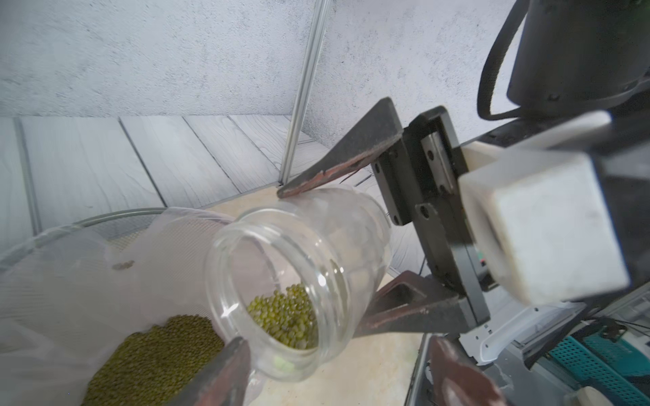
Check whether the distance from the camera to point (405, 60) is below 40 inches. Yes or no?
yes
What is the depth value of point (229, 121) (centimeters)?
Looks like 64.2 centimeters.
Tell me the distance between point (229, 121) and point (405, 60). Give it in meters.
Close to 0.508 meters.
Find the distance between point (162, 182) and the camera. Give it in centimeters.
Its depth is about 55.5 centimeters.
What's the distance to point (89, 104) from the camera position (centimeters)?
It's about 40.7 centimeters away.
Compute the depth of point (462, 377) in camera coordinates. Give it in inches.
Maybe 2.9 inches.
